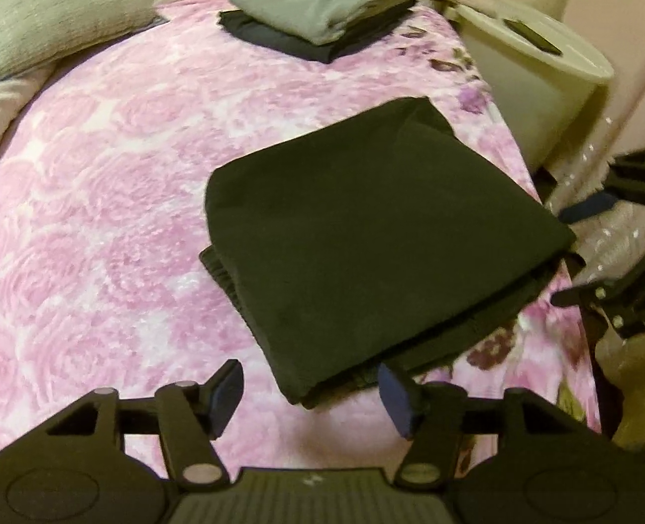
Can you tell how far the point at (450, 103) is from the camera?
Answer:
49.4 centimetres
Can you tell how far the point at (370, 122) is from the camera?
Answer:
37.8 centimetres
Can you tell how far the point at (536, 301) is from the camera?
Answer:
33.5 centimetres
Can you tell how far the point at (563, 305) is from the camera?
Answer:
28.3 centimetres
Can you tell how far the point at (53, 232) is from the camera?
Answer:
37.0 centimetres
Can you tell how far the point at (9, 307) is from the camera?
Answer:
31.7 centimetres
